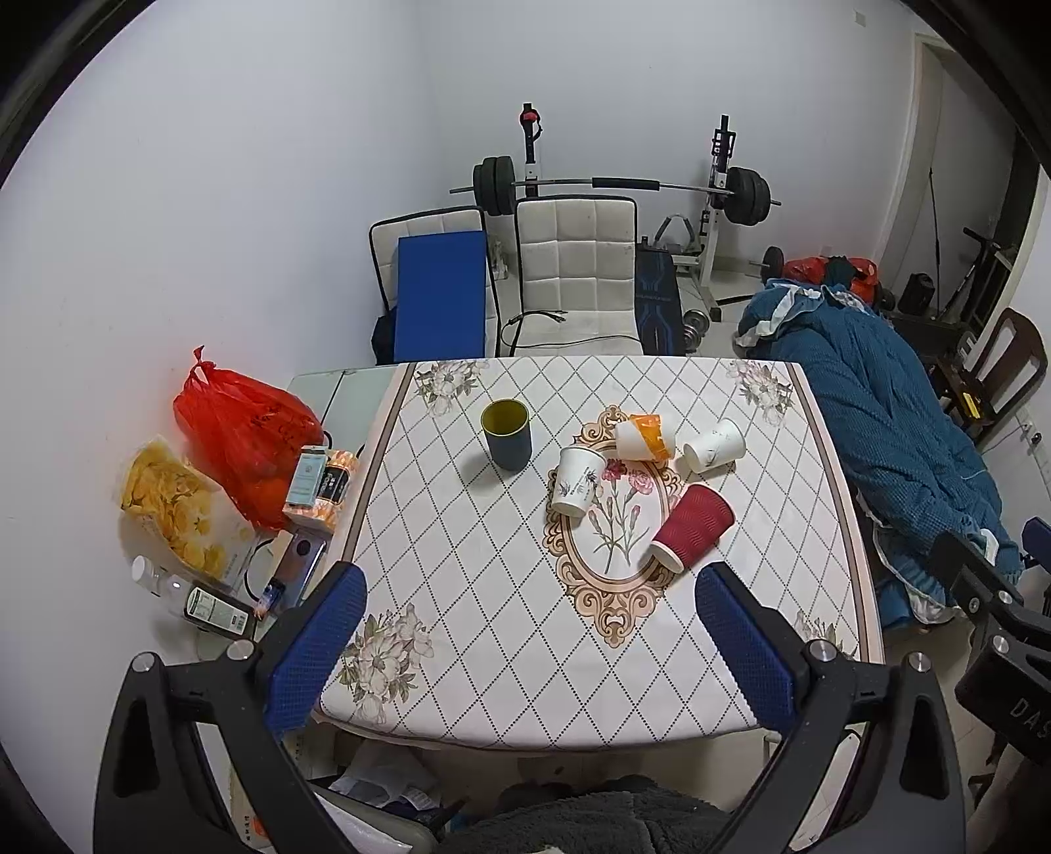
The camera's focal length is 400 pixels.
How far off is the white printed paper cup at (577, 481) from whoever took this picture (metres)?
Around 0.55m

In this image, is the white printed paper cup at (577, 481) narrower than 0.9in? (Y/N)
N

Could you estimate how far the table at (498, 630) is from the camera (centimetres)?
Around 49cm

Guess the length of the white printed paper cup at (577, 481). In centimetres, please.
Around 10cm

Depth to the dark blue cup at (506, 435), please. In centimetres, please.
Around 58cm

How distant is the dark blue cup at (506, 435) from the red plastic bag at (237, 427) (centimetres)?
Around 44cm

